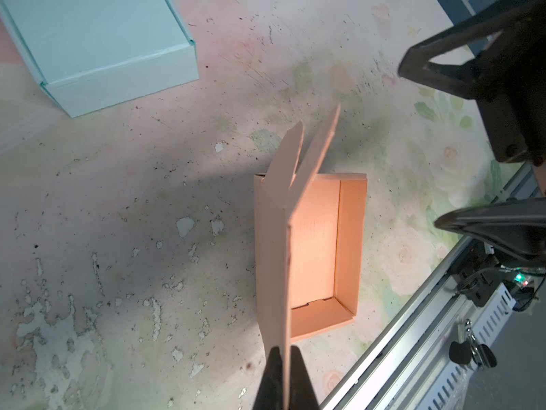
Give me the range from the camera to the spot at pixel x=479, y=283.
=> The depth is 32.6 cm.
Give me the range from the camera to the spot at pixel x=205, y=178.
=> The depth is 28.6 cm.
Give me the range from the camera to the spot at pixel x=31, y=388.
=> The depth is 20.5 cm.
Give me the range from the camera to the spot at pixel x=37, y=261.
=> The depth is 23.1 cm.
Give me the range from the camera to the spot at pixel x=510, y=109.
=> The depth is 14.9 cm.
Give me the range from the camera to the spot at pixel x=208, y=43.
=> The depth is 33.4 cm.
